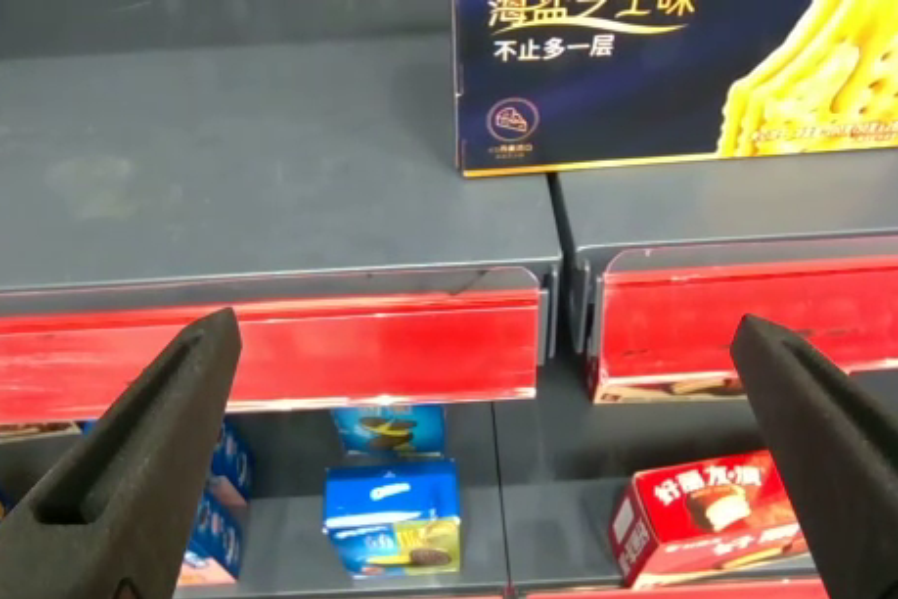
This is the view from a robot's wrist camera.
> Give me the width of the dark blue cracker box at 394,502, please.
Roughly 9.5 cm
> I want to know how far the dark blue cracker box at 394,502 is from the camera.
Roughly 45.3 cm
